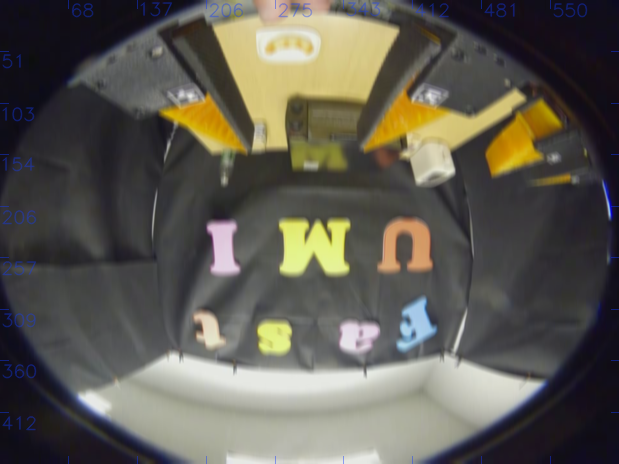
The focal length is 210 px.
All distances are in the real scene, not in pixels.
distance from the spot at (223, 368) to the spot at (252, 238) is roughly 45.2 inches
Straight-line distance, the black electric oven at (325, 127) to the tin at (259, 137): 11.7 inches.
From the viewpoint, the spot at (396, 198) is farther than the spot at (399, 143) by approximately 19.7 inches.
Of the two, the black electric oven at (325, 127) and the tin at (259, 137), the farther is the tin.
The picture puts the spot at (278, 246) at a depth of 40.7 inches.
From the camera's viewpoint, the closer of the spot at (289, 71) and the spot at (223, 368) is the spot at (289, 71).
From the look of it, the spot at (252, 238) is 40.0 inches from the camera.
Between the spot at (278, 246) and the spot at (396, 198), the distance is 26.3 inches.
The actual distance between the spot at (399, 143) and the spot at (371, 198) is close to 20.7 inches.
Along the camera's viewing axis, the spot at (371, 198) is 39.4 inches out.
